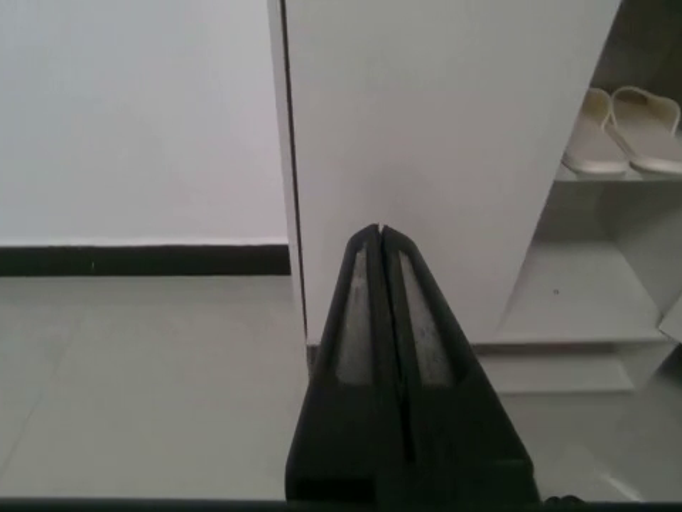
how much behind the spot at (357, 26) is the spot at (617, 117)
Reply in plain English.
Around 26.2 centimeters deeper.
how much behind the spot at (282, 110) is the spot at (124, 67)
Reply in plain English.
Around 27.9 centimeters deeper.
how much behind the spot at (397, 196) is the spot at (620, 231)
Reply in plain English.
Around 31.7 centimeters deeper.
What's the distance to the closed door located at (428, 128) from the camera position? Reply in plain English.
I'd say 44.2 centimeters.
